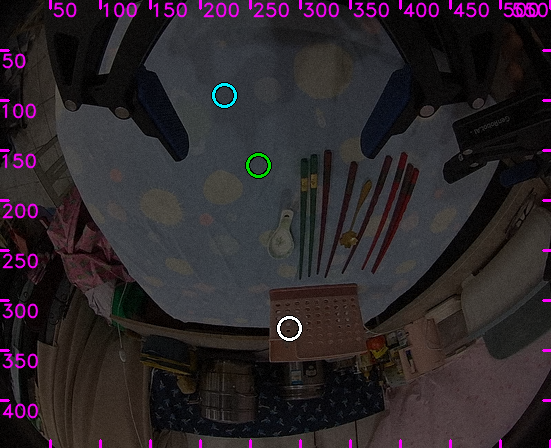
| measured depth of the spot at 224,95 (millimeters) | 166 |
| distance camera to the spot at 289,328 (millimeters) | 357 |
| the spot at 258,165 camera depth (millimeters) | 222 |
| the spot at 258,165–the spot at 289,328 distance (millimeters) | 298 |
